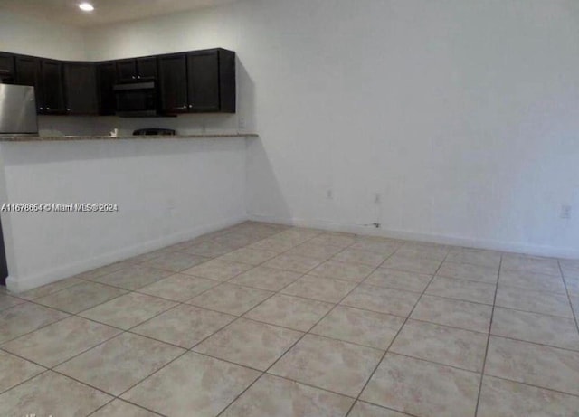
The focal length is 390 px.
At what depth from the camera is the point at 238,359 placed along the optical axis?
1899 millimetres

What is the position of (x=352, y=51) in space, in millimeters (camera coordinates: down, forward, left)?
(-1657, 4137, -662)

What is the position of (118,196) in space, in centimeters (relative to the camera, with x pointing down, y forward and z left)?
(-10, 335, 146)

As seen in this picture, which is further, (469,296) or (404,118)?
(404,118)

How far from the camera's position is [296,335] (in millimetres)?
2139

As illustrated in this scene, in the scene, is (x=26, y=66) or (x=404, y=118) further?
(x=26, y=66)

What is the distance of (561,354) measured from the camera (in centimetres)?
197

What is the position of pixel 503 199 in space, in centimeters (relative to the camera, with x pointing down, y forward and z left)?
(-9, 370, -201)

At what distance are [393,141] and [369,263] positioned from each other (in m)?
1.42

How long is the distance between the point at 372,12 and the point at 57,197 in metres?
3.37

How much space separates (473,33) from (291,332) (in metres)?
3.16

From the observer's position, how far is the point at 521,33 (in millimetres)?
3418

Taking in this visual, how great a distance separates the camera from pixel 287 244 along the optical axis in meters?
3.95

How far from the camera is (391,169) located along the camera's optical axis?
4.14 metres

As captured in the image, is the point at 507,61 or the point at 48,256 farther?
the point at 507,61

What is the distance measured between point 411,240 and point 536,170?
4.27ft

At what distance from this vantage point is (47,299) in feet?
8.47

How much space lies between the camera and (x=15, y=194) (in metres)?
2.62

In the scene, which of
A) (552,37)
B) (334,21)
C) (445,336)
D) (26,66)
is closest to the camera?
(445,336)

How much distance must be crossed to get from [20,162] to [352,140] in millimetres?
3018

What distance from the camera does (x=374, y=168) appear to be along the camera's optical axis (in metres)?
4.21

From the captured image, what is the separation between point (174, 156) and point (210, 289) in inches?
64.6

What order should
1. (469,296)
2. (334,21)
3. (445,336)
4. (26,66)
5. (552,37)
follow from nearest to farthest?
(445,336)
(469,296)
(552,37)
(334,21)
(26,66)
